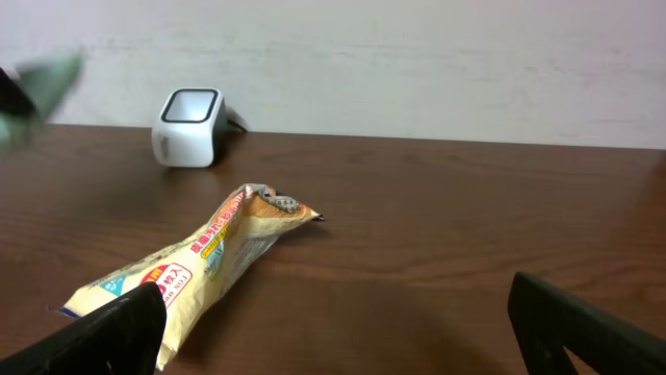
Would a small rightward shift of the gripper, as seen by the wrist camera, take it toward or away from the white barcode scanner?
A: away from
B: toward
=> A
Would nudging the white barcode scanner a little to the right in the camera's view make the gap between the white barcode scanner and the gripper larger or smaller?
A: larger
B: smaller
=> B
